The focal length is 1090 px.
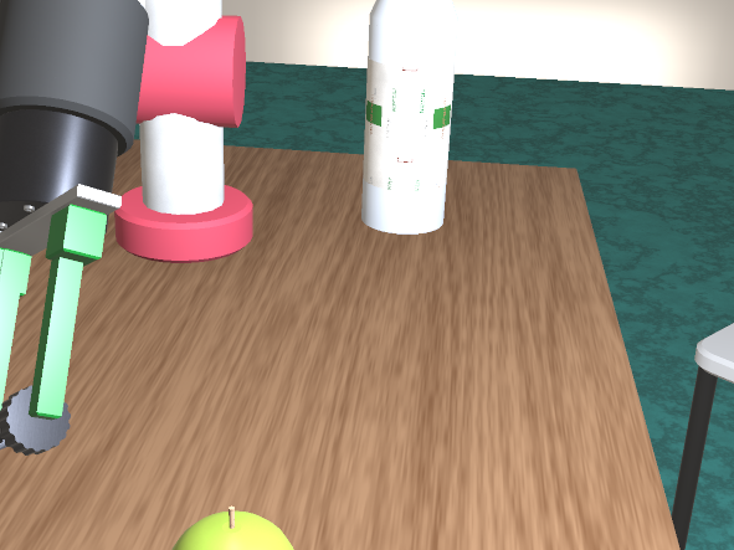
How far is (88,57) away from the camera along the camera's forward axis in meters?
0.51

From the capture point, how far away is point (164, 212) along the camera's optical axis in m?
0.90

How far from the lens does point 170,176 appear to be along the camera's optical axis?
88.1 cm

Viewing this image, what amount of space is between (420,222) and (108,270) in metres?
0.28

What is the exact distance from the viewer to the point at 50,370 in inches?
18.18

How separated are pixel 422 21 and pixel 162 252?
0.29 meters

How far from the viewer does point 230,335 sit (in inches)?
30.39

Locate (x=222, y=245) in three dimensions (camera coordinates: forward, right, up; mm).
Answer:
(894, -119, 25)

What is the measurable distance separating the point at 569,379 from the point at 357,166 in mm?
475

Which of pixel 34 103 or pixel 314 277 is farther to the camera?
pixel 314 277

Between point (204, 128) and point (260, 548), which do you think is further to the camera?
point (204, 128)

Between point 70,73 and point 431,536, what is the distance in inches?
11.59

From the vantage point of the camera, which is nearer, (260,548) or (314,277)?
(260,548)

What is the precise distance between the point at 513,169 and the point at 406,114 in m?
0.26

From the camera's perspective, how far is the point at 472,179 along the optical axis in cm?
112.2

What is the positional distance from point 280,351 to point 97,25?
30.0cm

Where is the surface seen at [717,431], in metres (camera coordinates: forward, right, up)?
(2.196, 0.706, -0.315)

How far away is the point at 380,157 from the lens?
0.95 metres

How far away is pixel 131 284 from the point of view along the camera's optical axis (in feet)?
2.77

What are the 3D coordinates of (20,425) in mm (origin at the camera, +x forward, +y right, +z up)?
(459, -147, -64)

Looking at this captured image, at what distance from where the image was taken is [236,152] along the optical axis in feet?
3.86
